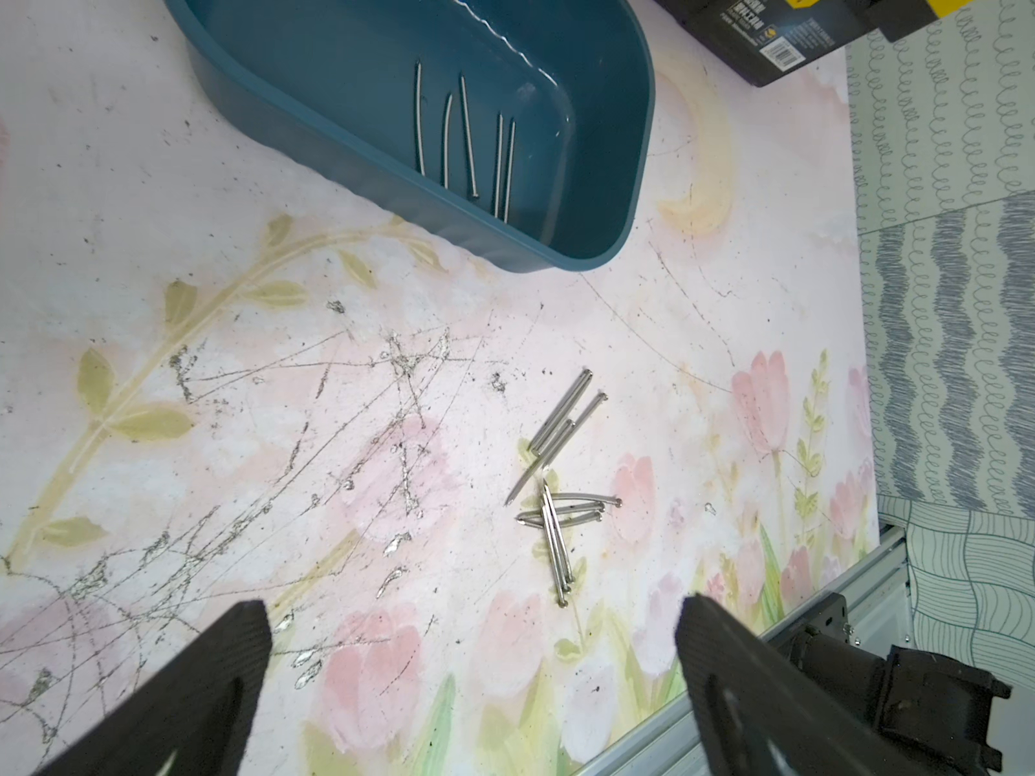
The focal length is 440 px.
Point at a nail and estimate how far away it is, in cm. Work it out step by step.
Position in the image: (578, 386)
Endpoints: (533, 451), (588, 369)
Span in pixels = √((588 - 533)² + (451 - 369)²) = 99 px
Physical span ≈ 7.1 cm
Depth = focal length × physical span / span in pixels = 440 × 7.1 / 99 = 31.6 cm
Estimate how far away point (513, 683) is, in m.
0.288
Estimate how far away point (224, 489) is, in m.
0.209
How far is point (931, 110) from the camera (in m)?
0.547
